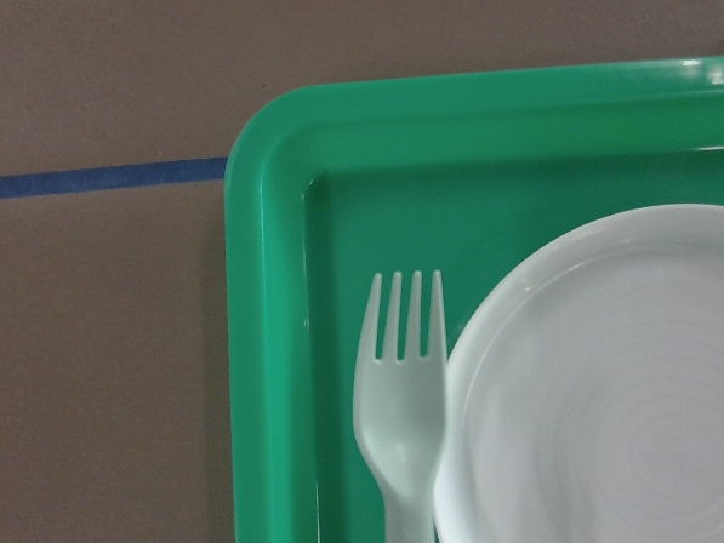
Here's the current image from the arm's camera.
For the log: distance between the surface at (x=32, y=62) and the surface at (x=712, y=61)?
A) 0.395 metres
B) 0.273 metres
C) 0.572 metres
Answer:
B
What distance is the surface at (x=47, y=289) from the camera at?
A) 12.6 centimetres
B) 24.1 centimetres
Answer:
B
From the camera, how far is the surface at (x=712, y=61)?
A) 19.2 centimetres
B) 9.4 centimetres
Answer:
A
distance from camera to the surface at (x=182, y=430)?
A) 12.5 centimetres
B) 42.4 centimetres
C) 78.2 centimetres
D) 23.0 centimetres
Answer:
D
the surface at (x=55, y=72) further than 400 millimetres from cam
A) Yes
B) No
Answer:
B
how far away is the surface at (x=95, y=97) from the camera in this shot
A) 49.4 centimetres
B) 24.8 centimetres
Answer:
B
